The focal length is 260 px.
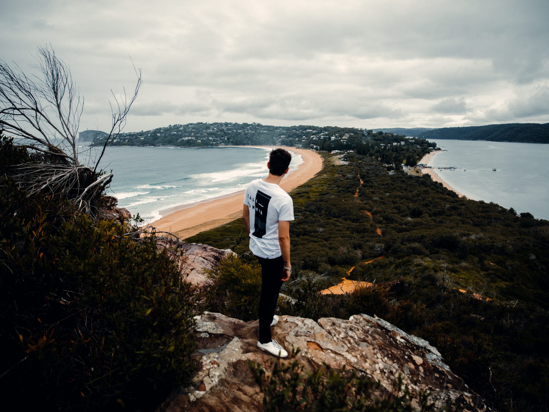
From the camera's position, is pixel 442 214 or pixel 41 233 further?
pixel 442 214

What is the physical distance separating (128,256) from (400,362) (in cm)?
324

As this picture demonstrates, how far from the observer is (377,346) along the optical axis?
10.5 ft

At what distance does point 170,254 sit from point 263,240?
5.07 feet

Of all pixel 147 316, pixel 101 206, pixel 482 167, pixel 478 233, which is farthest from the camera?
pixel 482 167

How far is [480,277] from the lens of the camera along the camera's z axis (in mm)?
11004

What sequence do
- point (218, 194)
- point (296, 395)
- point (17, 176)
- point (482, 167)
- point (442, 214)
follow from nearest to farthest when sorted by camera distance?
point (296, 395) → point (17, 176) → point (442, 214) → point (218, 194) → point (482, 167)

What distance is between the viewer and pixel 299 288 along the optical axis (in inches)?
277

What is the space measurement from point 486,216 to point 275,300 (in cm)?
2737

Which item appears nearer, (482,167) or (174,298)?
(174,298)

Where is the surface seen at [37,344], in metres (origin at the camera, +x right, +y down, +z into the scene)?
(-1.77, 1.03, 1.99)

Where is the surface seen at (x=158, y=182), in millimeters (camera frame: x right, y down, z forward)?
(-19710, -3997, 44662)

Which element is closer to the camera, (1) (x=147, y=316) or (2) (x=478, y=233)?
(1) (x=147, y=316)

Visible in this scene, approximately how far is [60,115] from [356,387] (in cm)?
557

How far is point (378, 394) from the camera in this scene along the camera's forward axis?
2419 millimetres

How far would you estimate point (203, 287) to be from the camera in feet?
15.9

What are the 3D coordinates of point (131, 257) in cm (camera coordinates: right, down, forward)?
(-142, 51, 261)

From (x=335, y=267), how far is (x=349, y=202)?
15.9 meters

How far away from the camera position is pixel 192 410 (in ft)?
6.78

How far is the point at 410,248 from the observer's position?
14674mm

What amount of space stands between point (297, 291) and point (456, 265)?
9.14 m

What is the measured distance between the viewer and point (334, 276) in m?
12.4

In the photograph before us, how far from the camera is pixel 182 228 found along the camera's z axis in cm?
2361
